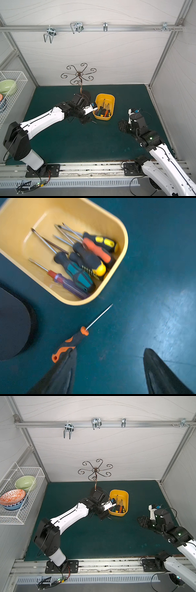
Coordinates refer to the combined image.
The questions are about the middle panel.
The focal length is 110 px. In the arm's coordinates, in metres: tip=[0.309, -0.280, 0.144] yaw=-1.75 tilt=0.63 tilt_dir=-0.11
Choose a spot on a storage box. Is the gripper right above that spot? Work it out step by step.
Storage box: at (11, 231)
Going straight down, the gripper lands at: (114, 330)
Gap right in the picture ≈ -0.215 m
Gap up in the picture ≈ 0.195 m
Picture right, in the arm's axes = (cos(yaw), sin(yaw)) = (cos(-1.75), sin(-1.75)) = (-0.178, -0.984)
Picture up, in the arm's axes = (-sin(yaw), cos(yaw)) = (0.984, -0.178)
Move = gap right · picture right + gap up · picture up = -0.215 · (-0.178, -0.984) + 0.195 · (0.984, -0.178) = (0.230, 0.177) m
Target = tip + move = (0.309, -0.280) + (0.230, 0.177) = (0.539, -0.103) m
Length of the move = √(0.230² + 0.177²) = 0.290 m
Lined up (within 0.02 m)? 0.290 ≥ 0.02, so no
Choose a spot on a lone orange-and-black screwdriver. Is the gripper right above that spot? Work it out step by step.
Lone orange-and-black screwdriver: at (81, 333)
Going straight down, the gripper lands at: (114, 330)
Gap right in the picture ≈ -0.065 m
Gap up in the picture ≈ -0.003 m
Picture right, in the arm's axes = (cos(yaw), sin(yaw)) = (cos(-1.75), sin(-1.75)) = (-0.178, -0.984)
Picture up, in the arm's axes = (-sin(yaw), cos(yaw)) = (0.984, -0.178)
Move = gap right · picture right + gap up · picture up = -0.065 · (-0.178, -0.984) + (-0.003) · (0.984, -0.178) = (0.009, 0.064) m
Target = tip + move = (0.309, -0.280) + (0.009, 0.064) = (0.318, -0.216) m
Length of the move = √(0.009² + 0.064²) = 0.065 m
Lined up (within 0.02 m)? 0.065 ≥ 0.02, so no
